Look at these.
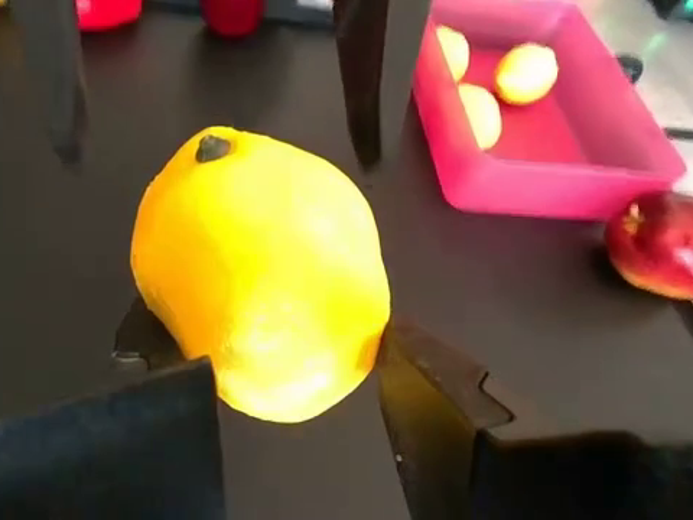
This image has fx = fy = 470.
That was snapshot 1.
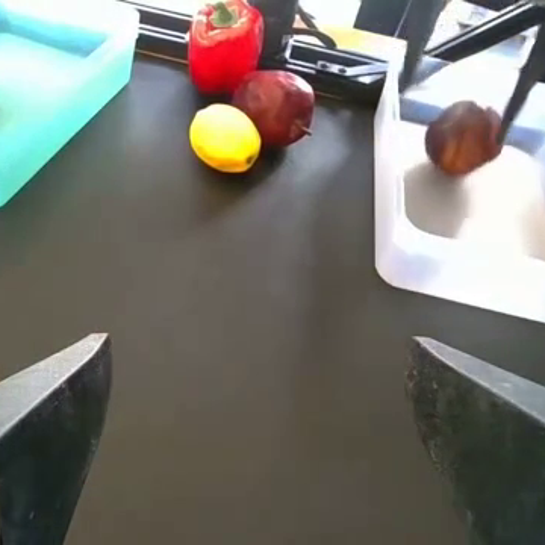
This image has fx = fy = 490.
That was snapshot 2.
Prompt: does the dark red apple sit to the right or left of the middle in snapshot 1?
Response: Right

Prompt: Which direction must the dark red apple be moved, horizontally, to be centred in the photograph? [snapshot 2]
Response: Left

